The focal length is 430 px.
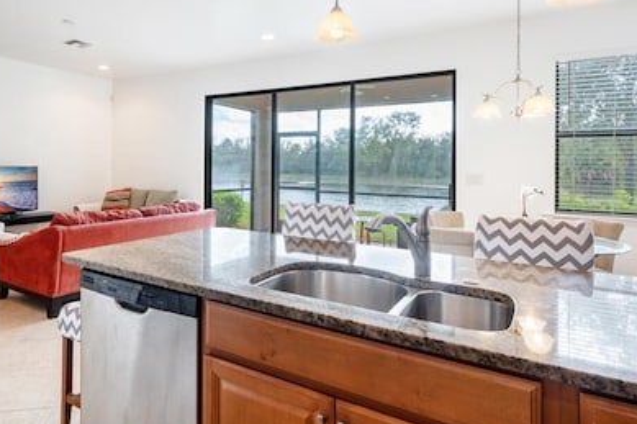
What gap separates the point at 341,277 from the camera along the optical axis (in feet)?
5.88

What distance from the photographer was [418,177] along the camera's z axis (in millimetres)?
5345

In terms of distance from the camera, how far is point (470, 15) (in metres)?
4.42

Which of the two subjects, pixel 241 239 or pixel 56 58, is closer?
pixel 241 239

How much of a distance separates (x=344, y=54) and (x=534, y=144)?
2.38 meters

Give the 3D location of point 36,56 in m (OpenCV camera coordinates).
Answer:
(-3.99, -2.20, 5.33)

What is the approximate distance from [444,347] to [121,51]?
18.7 ft

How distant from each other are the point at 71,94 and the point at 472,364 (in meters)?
7.25

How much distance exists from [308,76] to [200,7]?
7.01 ft

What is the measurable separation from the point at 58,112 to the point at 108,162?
128 cm

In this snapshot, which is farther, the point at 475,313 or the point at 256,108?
the point at 256,108

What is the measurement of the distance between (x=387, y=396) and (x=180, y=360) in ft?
2.28

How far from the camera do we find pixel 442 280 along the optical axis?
1.60 meters

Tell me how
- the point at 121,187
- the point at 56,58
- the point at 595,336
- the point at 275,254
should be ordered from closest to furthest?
the point at 595,336 < the point at 275,254 < the point at 56,58 < the point at 121,187

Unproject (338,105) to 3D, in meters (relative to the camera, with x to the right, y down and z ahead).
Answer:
(0.22, -1.43, 5.70)

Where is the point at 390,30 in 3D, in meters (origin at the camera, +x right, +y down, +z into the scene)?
(0.77, -2.05, 4.82)

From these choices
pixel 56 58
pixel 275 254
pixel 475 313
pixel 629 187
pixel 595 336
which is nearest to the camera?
pixel 595 336

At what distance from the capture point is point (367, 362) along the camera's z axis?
1168 mm

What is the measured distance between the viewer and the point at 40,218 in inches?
218

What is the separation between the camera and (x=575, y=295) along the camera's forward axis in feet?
4.95

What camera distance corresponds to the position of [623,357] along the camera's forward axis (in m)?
1.05

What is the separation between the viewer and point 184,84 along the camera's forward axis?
6.54 meters

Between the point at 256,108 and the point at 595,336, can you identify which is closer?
the point at 595,336
